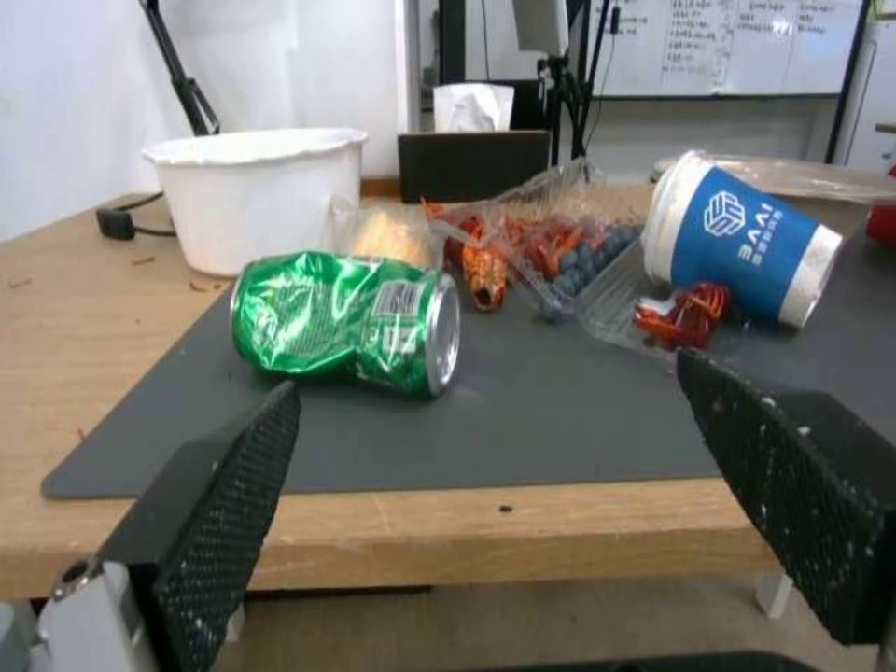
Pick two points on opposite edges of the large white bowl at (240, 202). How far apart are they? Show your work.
Real size: about 18.1 cm
Endpoints: (170, 210), (358, 191)
Size in pixels = sqrt((358 - 170)^2 + (210 - 191)^2) = 189 px
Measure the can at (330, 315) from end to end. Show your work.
Real size: about 14.5 cm
Endpoints: (231, 299), (458, 336)
Size in pixels = sqrt((458 - 231)^2 + (336 - 299)^2) = 230 px
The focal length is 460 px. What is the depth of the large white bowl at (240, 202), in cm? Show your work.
Depth = focal length * real size / size in pixels = 460 * 18.1 / 189 = 44.1 cm
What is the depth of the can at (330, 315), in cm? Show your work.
Depth = focal length * real size / size in pixels = 460 * 14.5 / 230 = 29.0 cm
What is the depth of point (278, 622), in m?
1.072
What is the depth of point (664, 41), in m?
2.304
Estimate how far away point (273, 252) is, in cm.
44.1
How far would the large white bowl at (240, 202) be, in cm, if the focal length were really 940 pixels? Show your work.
Depth = focal length * real size / size in pixels = 940 * 18.1 / 189 = 90.0 cm
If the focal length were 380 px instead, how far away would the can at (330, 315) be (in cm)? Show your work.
Depth = focal length * real size / size in pixels = 380 * 14.5 / 230 = 24.0 cm
